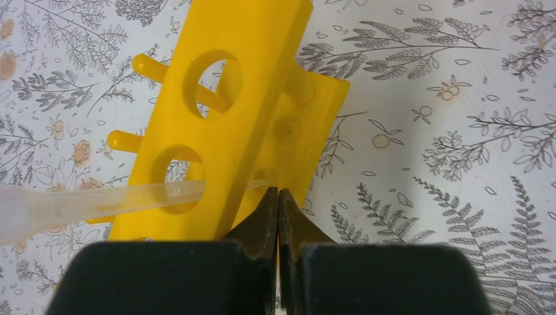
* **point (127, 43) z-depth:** 22.6 centimeters.
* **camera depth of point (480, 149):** 14.0 centimeters.
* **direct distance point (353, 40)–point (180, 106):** 11.4 centimeters.
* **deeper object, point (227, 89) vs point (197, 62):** Point (227, 89).
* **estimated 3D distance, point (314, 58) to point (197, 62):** 9.2 centimeters.
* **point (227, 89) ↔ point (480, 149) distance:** 12.7 centimeters.
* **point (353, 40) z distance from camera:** 16.6 centimeters.
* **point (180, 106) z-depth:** 10.2 centimeters.
